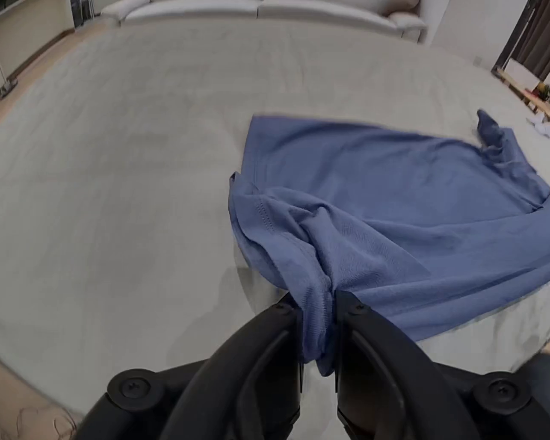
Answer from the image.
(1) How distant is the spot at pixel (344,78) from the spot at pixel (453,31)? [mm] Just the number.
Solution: 1777
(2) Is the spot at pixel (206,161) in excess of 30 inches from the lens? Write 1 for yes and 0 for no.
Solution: 0
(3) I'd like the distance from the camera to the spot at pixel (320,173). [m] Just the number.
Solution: 0.267
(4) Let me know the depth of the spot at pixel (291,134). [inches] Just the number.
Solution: 12.8
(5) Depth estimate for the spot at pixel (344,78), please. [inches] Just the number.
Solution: 17.8
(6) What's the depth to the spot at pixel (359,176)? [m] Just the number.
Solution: 0.276
